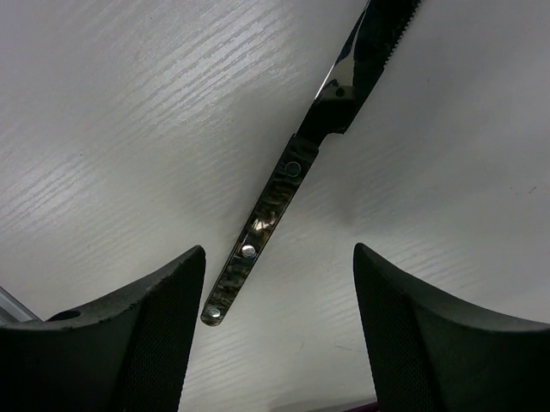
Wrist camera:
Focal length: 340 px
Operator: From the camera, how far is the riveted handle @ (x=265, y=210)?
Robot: 0.151 m
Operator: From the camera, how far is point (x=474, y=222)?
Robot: 0.150 m
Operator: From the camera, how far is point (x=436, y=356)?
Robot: 0.069 m
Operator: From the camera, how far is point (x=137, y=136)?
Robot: 0.144 m
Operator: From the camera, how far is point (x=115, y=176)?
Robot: 0.154 m
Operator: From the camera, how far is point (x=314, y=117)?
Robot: 0.131 m
